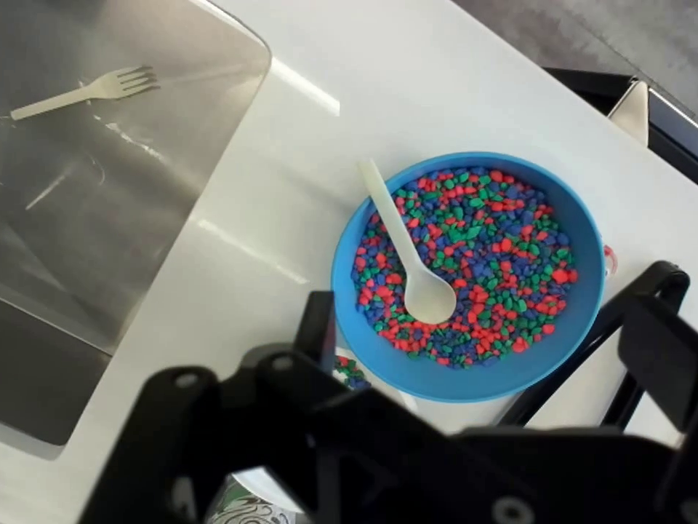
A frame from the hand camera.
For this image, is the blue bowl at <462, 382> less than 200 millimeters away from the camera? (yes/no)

no

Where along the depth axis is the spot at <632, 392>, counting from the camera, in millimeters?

approximately 433 millimeters

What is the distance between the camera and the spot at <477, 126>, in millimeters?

approximately 364 millimeters

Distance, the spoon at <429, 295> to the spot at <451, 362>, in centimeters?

approximately 5.8 centimeters

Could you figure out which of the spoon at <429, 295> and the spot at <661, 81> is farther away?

the spot at <661, 81>

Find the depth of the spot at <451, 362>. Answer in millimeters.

approximately 391 millimeters

